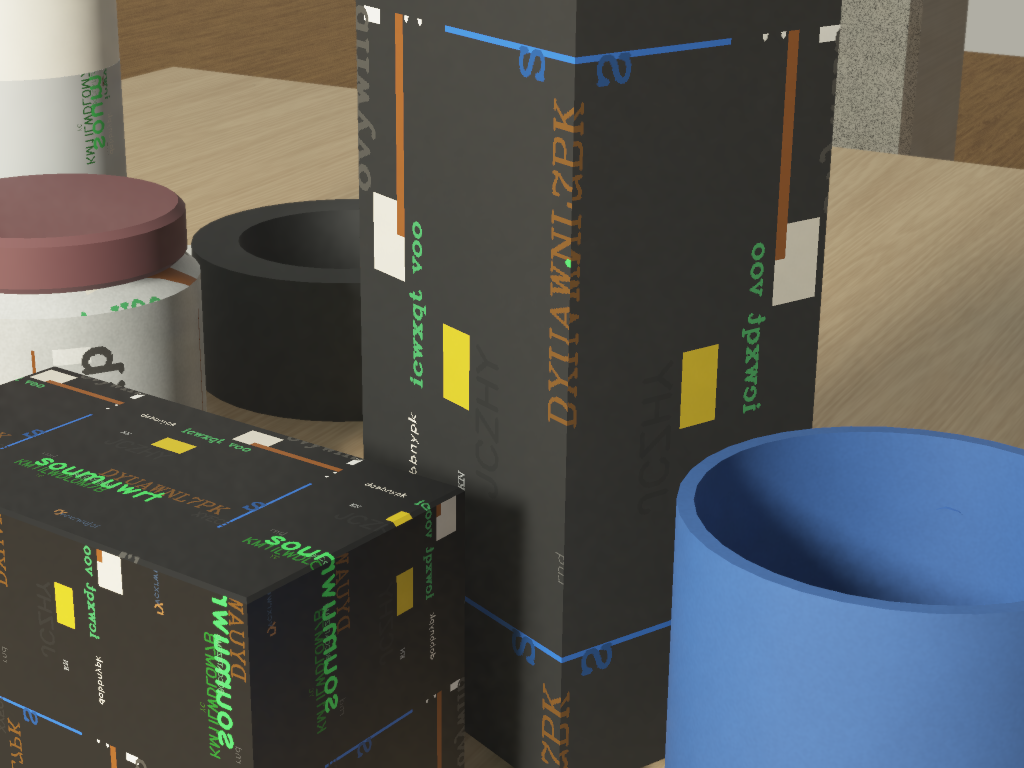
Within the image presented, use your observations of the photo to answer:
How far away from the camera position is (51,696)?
37.6cm

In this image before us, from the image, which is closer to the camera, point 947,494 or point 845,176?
point 947,494

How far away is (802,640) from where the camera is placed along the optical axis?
304mm

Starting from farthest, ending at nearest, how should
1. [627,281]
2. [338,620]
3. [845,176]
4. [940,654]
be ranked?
[845,176] > [627,281] > [338,620] > [940,654]

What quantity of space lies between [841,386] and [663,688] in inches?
10.43

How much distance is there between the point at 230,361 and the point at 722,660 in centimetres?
35.0

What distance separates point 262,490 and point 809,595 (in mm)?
125

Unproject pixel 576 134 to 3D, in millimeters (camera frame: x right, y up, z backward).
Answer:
(12, 48, -365)

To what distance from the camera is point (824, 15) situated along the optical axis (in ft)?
1.297

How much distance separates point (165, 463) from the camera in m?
0.392

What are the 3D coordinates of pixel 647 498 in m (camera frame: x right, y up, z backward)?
(0.029, -0.024, -0.405)

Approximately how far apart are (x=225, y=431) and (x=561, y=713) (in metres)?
0.094

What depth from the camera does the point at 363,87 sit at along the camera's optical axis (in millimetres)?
423

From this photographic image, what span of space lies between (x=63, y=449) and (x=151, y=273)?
113 millimetres

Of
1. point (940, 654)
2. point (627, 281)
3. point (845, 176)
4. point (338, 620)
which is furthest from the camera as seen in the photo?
point (845, 176)

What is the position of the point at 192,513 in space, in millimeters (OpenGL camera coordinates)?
(-62, -25, -368)

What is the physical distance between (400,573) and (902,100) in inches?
81.89

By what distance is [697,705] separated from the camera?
0.327 meters

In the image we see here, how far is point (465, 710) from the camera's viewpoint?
1.444ft

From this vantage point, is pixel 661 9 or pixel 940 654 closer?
pixel 940 654

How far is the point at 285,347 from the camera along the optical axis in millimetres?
624

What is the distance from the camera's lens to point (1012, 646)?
0.298 meters
